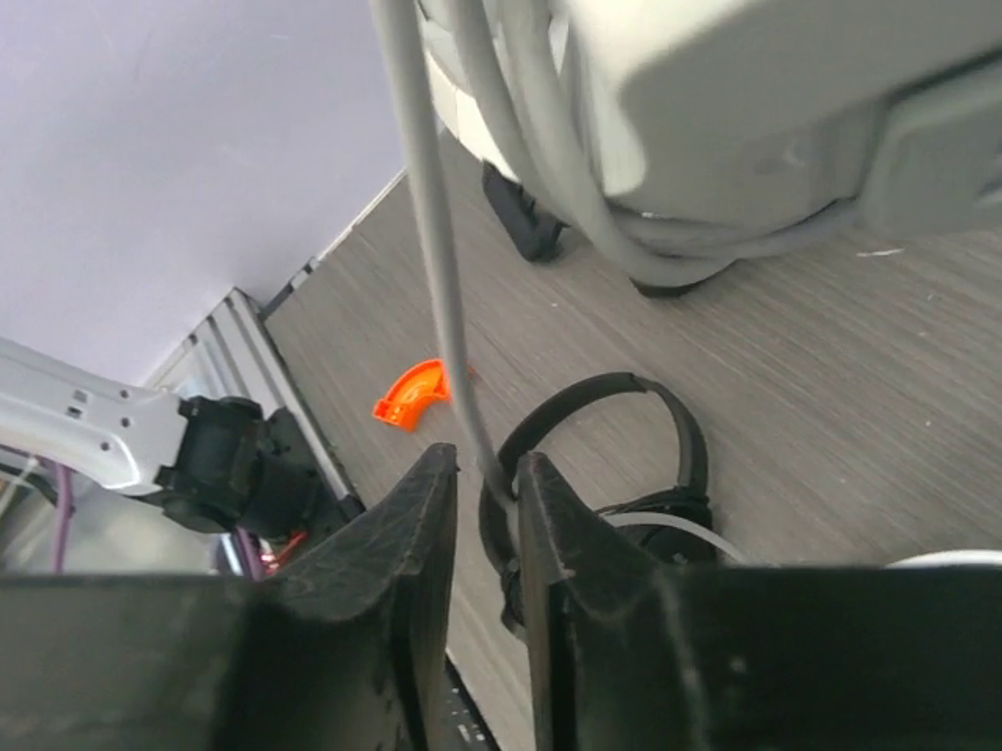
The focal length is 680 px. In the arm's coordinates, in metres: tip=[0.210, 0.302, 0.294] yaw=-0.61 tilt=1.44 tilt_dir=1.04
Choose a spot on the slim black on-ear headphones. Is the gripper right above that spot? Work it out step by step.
Slim black on-ear headphones: at (614, 382)
Going straight down, the gripper lands at: (745, 657)
Offset right in the image ≈ -0.049 m
Offset up in the image ≈ 0.172 m
Image right, in the arm's axes = (cos(yaw), sin(yaw)) = (cos(-0.61), sin(-0.61)) = (0.820, -0.573)
Image up, in the arm's axes = (-sin(yaw), cos(yaw)) = (0.573, 0.820)
Move = offset right · image right + offset up · image up = -0.049 · (0.820, -0.573) + 0.172 · (0.573, 0.820) = (0.058, 0.169) m
New position = tip + move = (0.210, 0.302) + (0.058, 0.169) = (0.268, 0.471) m
Distance to move = √(0.058² + 0.169²) = 0.179 m
Lined up (within 0.02 m)? 0.179 ≥ 0.02, so no
